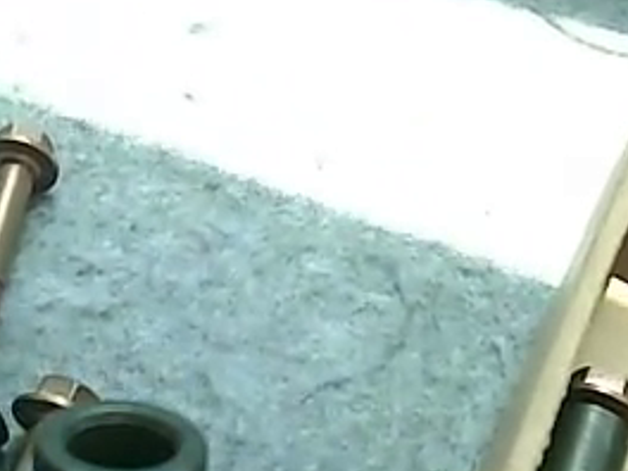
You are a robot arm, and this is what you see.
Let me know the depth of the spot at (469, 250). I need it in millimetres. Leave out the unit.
285
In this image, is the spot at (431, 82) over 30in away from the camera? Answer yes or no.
no
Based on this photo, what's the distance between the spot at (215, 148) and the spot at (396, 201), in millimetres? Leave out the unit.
51
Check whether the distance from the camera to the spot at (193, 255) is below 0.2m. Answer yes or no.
no
